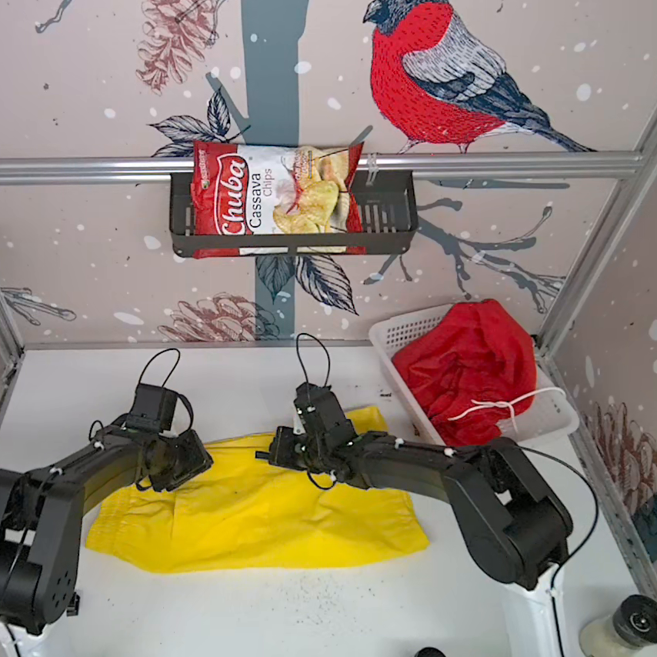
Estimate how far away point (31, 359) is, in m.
1.255
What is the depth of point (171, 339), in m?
1.290
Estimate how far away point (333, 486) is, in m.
0.924
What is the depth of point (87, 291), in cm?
118.9
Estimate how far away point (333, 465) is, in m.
0.783
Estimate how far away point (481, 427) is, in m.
1.036
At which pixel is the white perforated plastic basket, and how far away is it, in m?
(392, 331), 1.154 m
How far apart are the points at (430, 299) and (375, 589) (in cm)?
64.8
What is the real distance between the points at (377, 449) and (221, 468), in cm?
36.3
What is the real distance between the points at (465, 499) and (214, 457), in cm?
51.8
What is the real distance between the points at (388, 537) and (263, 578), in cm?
21.4
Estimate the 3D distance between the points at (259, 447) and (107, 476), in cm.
45.1
